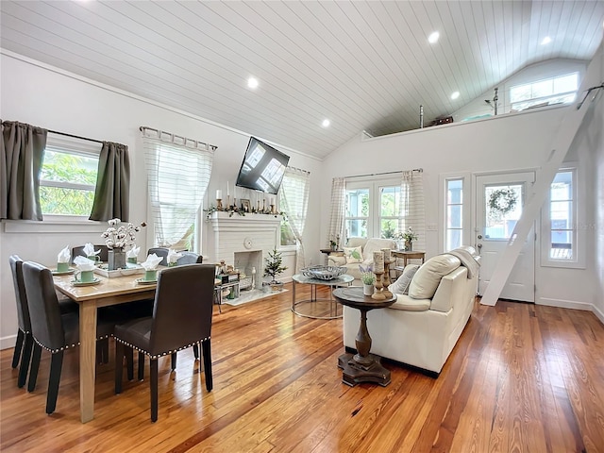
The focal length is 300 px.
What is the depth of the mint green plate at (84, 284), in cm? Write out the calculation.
Edge pixels: (71, 284), (100, 280)
Physical size ≈ 19.9 cm
Apparent size = √((100 − 71)² + (284 − 280)²) = 29 px
Distance = focal length × physical size ÷ apparent size = 300 × 19.9 ÷ 29 = 205.9 cm
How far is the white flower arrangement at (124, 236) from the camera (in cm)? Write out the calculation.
Edge pixels: (101, 236), (146, 223)
Physical size ≈ 37.9 cm
Apparent size = √((146 − 101)² + (236 − 223)²) = 47 px
Distance = focal length × physical size ÷ apparent size = 300 × 37.9 ÷ 47 = 241.9 cm
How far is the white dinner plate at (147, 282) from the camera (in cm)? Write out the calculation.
Edge pixels: (136, 281), (157, 281)
Physical size ≈ 14.2 cm
Apparent size = 157 − 136 = 21 px
Distance = focal length × physical size ÷ apparent size = 300 × 14.2 ÷ 21 = 202.9 cm
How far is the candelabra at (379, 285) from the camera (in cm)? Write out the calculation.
Edge pixels: (376, 272), (379, 300)
Physical size ≈ 22.3 cm
Apparent size = √((379 − 376)² + (300 − 272)²) = 28 px
Distance = focal length × physical size ÷ apparent size = 300 × 22.3 ÷ 28 = 238.9 cm
